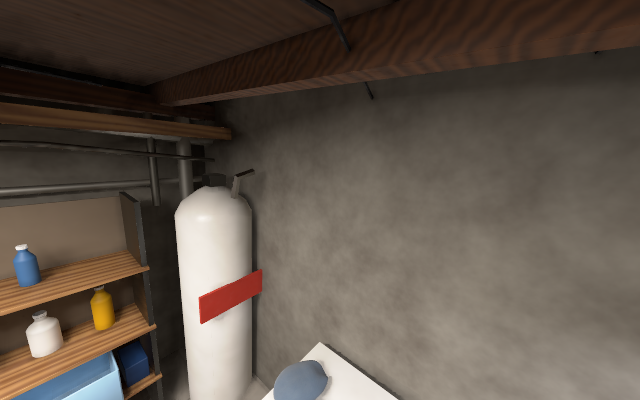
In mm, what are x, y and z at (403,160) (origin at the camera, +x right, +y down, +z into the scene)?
(372, -176, 1000)

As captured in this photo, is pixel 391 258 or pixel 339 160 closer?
pixel 391 258

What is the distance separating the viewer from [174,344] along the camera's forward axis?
2.292 meters

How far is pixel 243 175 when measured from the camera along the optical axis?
144.8 centimetres

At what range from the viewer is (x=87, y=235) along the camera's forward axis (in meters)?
1.459

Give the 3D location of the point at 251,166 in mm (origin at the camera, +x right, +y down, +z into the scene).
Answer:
(-523, -256, 1712)

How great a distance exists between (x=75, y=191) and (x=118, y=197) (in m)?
0.292

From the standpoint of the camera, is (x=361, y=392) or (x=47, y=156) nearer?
(x=361, y=392)

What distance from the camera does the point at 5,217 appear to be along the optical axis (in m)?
1.197

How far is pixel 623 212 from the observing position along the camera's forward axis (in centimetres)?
63.9

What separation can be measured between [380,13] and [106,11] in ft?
2.666

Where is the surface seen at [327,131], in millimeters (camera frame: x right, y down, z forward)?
(41, -376, 1233)

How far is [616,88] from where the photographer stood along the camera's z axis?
61.7 centimetres

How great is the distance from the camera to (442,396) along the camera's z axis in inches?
40.90

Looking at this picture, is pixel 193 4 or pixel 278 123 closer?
pixel 193 4

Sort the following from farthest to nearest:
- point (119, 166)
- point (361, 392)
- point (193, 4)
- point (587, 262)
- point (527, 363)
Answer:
point (119, 166)
point (361, 392)
point (527, 363)
point (587, 262)
point (193, 4)

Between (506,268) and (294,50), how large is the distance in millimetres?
1080

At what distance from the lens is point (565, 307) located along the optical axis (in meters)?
0.741

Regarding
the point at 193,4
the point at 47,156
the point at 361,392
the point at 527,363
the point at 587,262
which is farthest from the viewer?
the point at 47,156

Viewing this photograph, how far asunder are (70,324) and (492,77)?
2.659 metres

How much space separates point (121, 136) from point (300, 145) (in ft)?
4.184

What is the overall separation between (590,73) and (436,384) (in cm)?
131.0

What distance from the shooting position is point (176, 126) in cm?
151.1
